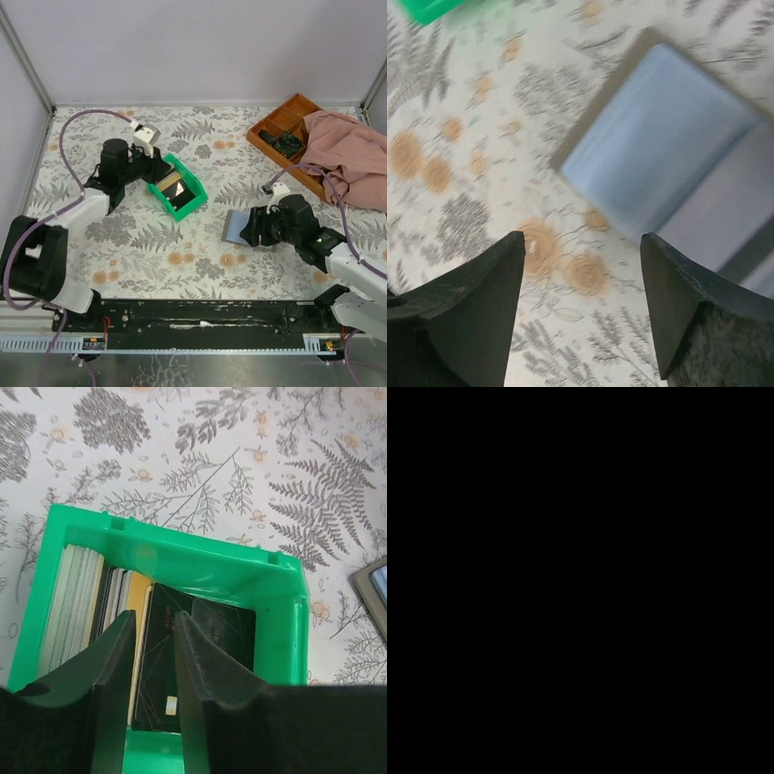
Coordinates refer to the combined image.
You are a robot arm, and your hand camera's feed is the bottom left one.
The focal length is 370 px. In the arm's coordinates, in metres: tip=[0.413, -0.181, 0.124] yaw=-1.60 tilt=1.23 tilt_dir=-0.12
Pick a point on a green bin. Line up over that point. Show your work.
Green bin: pixel (199, 553)
Going straight down, the gripper lands at: (117, 652)
Gap right in the picture ≈ 0.034 m
Gap up in the picture ≈ 0.046 m
Picture right, in the arm's axes = (cos(yaw), sin(yaw)) = (cos(-1.60), sin(-1.60)) = (-0.029, -1.000)
Picture up, in the arm's axes = (-sin(yaw), cos(yaw)) = (1.000, -0.029)
Move = gap right * picture right + gap up * picture up = 0.034 * (-0.029, -1.000) + 0.046 * (1.000, -0.029) = (0.045, -0.035) m
Goal = tip + move = (0.413, -0.181) + (0.045, -0.035) = (0.458, -0.216) m
Length of the move = sqrt(0.045^2 + (-0.035)^2) = 0.057 m
Already lined up (within 0.02 m)? 0.057 >= 0.02, so no
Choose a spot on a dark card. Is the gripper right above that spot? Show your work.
Dark card: pixel (233, 629)
Going straight down, the gripper lands at: (117, 652)
Gap right in the picture ≈ 0.078 m
Gap up in the picture ≈ 0.016 m
Picture right, in the arm's axes = (cos(yaw), sin(yaw)) = (cos(-1.60), sin(-1.60)) = (-0.029, -1.000)
Picture up, in the arm's axes = (-sin(yaw), cos(yaw)) = (1.000, -0.029)
Move = gap right * picture right + gap up * picture up = 0.078 * (-0.029, -1.000) + 0.016 * (1.000, -0.029) = (0.014, -0.078) m
Goal = tip + move = (0.413, -0.181) + (0.014, -0.078) = (0.427, -0.259) m
Length of the move = sqrt(0.014^2 + (-0.078)^2) = 0.079 m
Lined up (within 0.02 m)? 0.079 >= 0.02, so no
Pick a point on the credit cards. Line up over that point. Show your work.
Credit cards: pixel (79, 605)
Going straight down, the gripper lands at: (117, 652)
Gap right in the picture ≈ -0.029 m
Gap up in the picture ≈ 0.017 m
Picture right, in the arm's axes = (cos(yaw), sin(yaw)) = (cos(-1.60), sin(-1.60)) = (-0.029, -1.000)
Picture up, in the arm's axes = (-sin(yaw), cos(yaw)) = (1.000, -0.029)
Move = gap right * picture right + gap up * picture up = -0.029 * (-0.029, -1.000) + 0.017 * (1.000, -0.029) = (0.018, 0.029) m
Goal = tip + move = (0.413, -0.181) + (0.018, 0.029) = (0.431, -0.152) m
Length of the move = sqrt(0.018^2 + 0.029^2) = 0.034 m
Already lined up (within 0.02 m)? 0.034 >= 0.02, so no
